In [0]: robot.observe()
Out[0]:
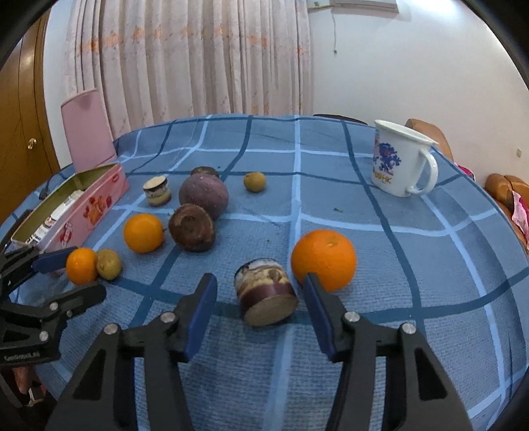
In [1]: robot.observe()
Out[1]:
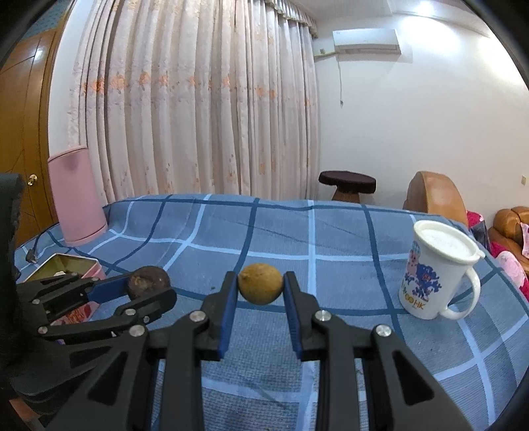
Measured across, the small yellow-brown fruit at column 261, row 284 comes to 2.5 centimeters.
